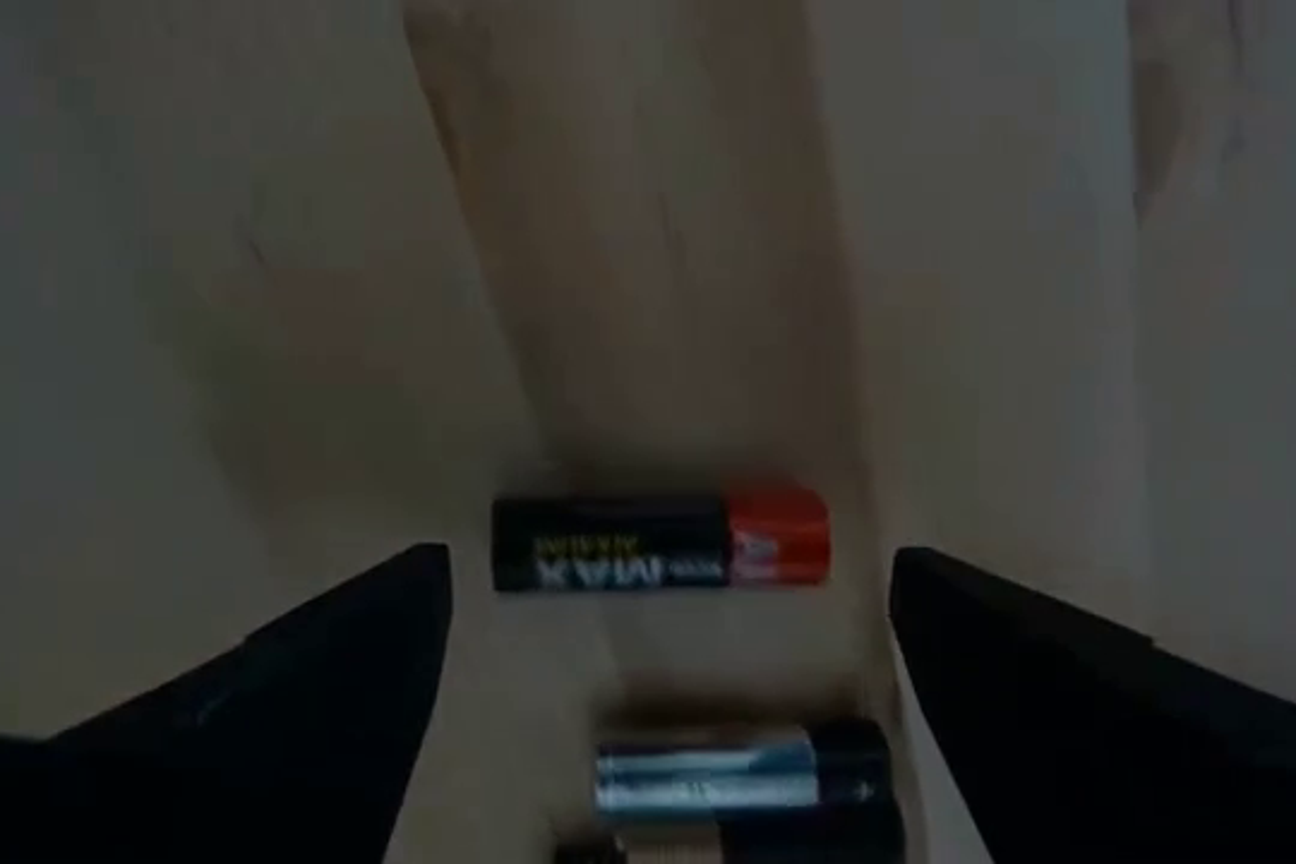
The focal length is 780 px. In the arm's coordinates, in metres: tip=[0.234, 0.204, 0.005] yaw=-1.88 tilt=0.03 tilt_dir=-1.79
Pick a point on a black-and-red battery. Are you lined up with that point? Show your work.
Black-and-red battery: pixel (658, 541)
Spot straight below the gripper: (678, 564)
Offset right in the image ≈ -0.002 m
Offset up in the image ≈ 0.004 m
Image right, in the arm's axes = (cos(yaw), sin(yaw)) = (cos(-1.88), sin(-1.88)) = (-0.304, -0.953)
Image up, in the arm's axes = (-sin(yaw), cos(yaw)) = (0.953, -0.304)
Move = offset right * image right + offset up * image up = -0.002 * (-0.304, -0.953) + 0.004 * (0.953, -0.304) = (0.004, 0.001) m
Goal = tip + move = (0.234, 0.204) + (0.004, 0.001) = (0.238, 0.205) m
Distance to move = sqrt(0.004^2 + 0.001^2) = 0.004 m
Lined up (within 0.02 m)? 0.004 < 0.02, so yes
